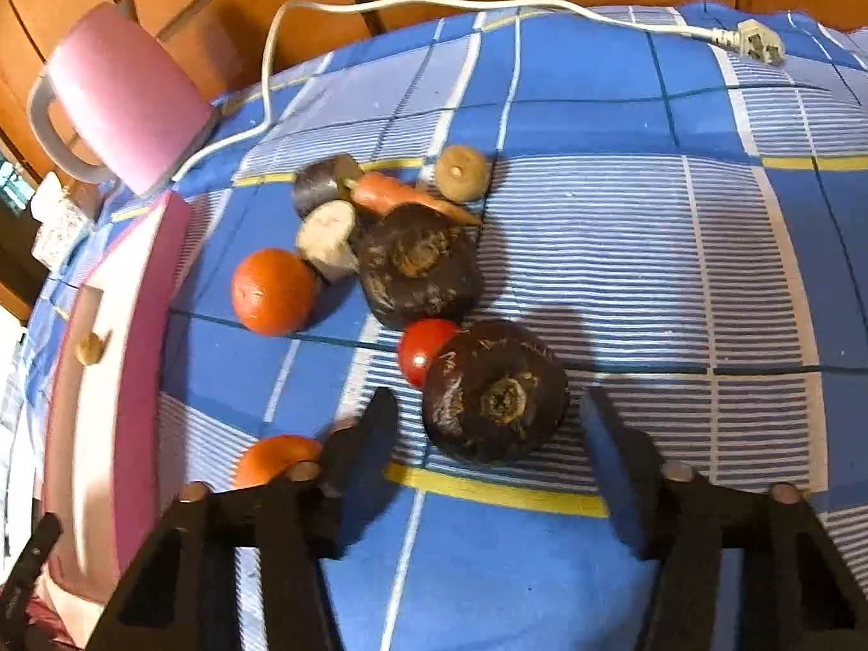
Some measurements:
Using clock directions with 12 straight ahead, is the plug nearer 3 o'clock or 9 o'clock for someone behind the camera facing the same way?
a) 3 o'clock b) 9 o'clock
=> a
A tight bounding box around the dark fruit near <495, 390> must grow to also include the plug. Which side edge has to be pushed outward, the left or right one?
a) left b) right
=> b
Moving straight at a fixed speed, which of the plug or the cherry tomato near <424, 338> would take the camera more seconds to touch?
a) the plug b) the cherry tomato
=> a
Suppose a sound pulse were emitted from the camera. Which would it hit later, the cherry tomato near <424, 338> or the plug?
a) the plug b) the cherry tomato
=> a
